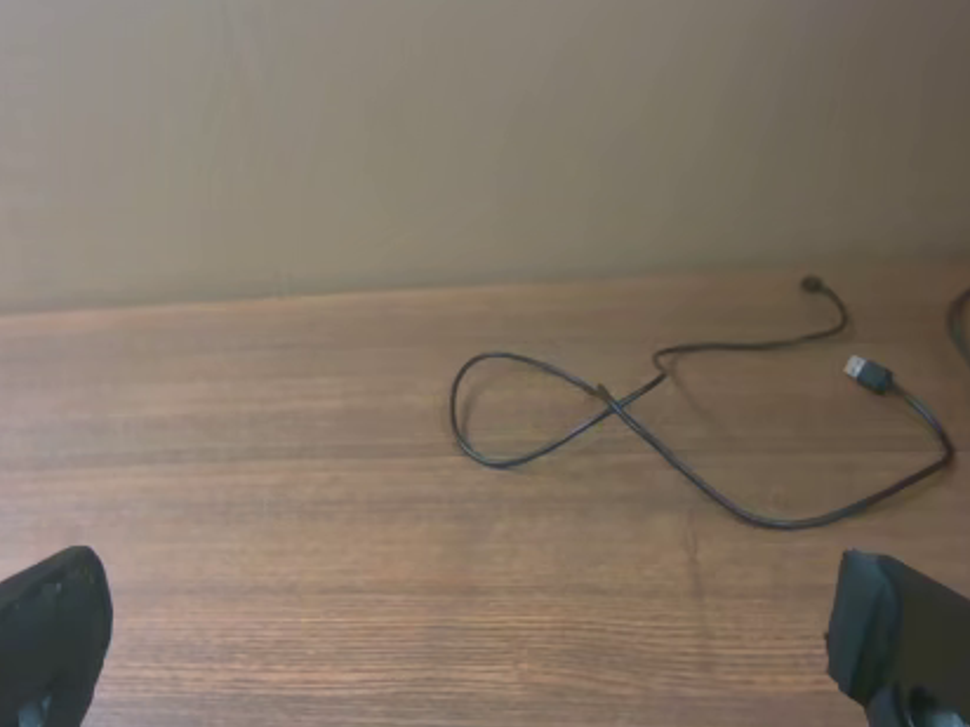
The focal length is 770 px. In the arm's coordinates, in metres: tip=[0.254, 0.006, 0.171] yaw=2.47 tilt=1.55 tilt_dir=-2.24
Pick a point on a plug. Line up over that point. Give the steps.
Plug: at (874, 377)
Going straight down, the gripper lands: below the image
Gap right in the image: about 0.211 m
Gap up in the image: about 0.316 m
Image right, in the arm's axes = (cos(yaw), sin(yaw)) = (cos(2.47), sin(2.47)) = (-0.783, 0.622)
Image up, in the arm's axes = (-sin(yaw), cos(yaw)) = (-0.622, -0.783)
Move = gap right * image right + gap up * image up = 0.211 * (-0.783, 0.622) + 0.316 * (-0.622, -0.783) = (-0.362, -0.116) m
Goal = tip + move = (0.254, 0.006) + (-0.362, -0.116) = (-0.108, -0.110) m
Distance to move = sqrt((-0.362)^2 + (-0.116)^2) = 0.380 m
Lined up before moving (within 0.02 m)? 0.380 >= 0.02, so no
